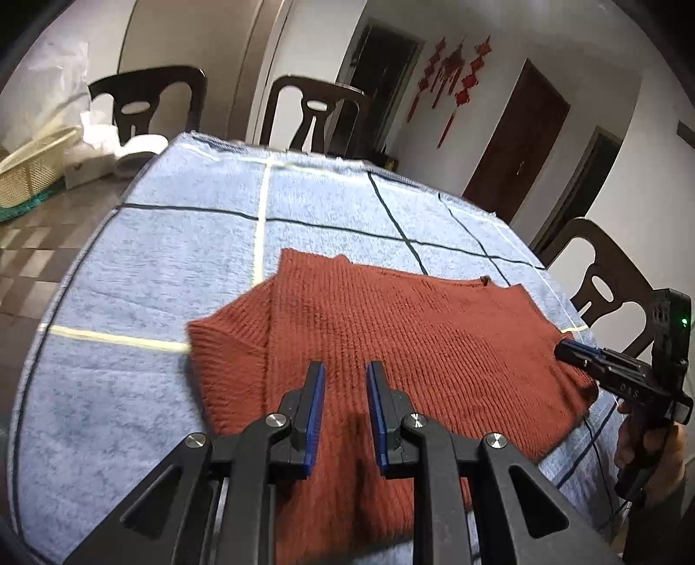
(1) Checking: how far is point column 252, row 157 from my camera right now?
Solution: Point column 252, row 157 has a depth from the camera of 13.7 in.
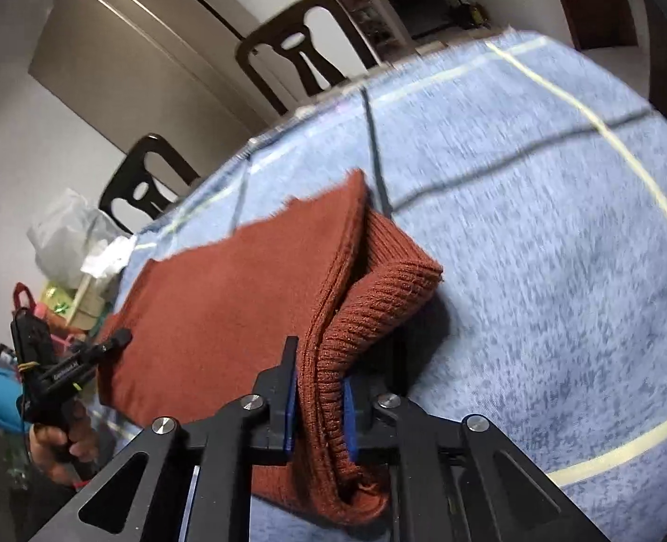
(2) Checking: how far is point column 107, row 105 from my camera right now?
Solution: Point column 107, row 105 has a depth from the camera of 30.2 in.
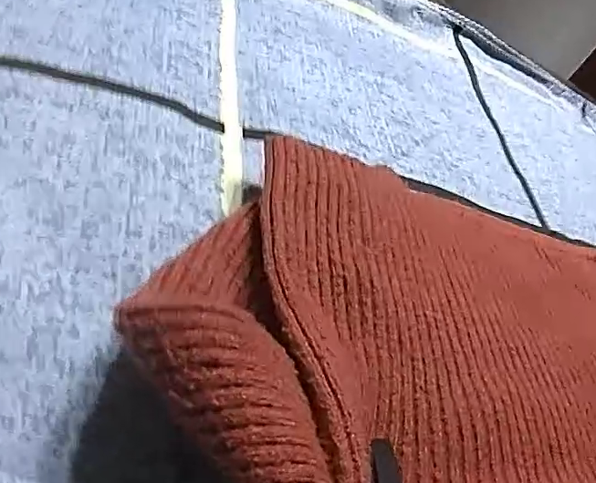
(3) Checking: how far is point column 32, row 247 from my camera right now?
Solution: Point column 32, row 247 has a depth from the camera of 5.1 in.
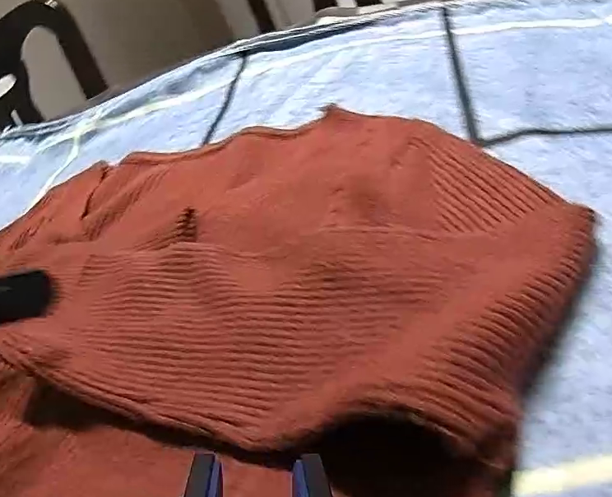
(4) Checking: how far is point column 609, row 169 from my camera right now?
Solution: Point column 609, row 169 has a depth from the camera of 7.1 in.
